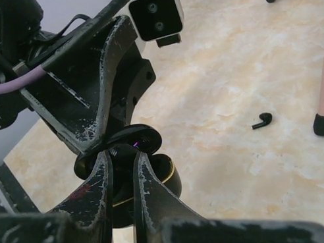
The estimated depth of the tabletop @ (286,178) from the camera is 35.4 cm.
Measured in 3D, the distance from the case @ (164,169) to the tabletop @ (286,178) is 25.1 cm.
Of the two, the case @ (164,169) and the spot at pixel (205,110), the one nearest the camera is the case @ (164,169).
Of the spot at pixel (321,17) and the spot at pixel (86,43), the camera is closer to the spot at pixel (86,43).
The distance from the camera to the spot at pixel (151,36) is 26.5 cm.
